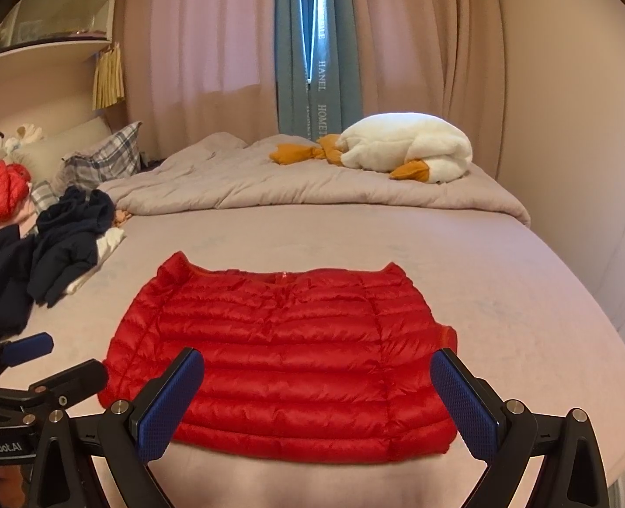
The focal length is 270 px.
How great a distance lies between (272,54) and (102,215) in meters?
1.120

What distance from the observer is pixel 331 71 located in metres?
1.174

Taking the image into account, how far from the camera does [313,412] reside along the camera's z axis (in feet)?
0.679

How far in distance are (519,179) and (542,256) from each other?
908 mm

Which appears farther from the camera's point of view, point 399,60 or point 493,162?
point 493,162

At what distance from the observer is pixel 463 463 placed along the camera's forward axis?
0.622ft

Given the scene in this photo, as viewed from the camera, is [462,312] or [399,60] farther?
[399,60]

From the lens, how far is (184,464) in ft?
0.676

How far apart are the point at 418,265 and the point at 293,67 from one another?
4.046 feet

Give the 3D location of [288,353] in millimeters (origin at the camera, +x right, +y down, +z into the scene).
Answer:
(-24, 97, 253)

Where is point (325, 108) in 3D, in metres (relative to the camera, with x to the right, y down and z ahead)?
(0.067, -0.791, 1.312)

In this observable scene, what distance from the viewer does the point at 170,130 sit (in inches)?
54.28

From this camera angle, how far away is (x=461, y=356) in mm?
318

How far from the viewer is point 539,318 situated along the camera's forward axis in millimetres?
352

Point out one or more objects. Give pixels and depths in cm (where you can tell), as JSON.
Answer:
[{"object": "navy clothes", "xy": [58, 247]}, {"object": "goose", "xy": [407, 146], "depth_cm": 78.3}, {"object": "jacket", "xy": [280, 357], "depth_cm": 24.9}]

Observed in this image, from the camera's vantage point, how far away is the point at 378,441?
7.63 inches

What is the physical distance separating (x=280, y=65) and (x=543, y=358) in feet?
5.038

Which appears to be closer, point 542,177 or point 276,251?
point 276,251
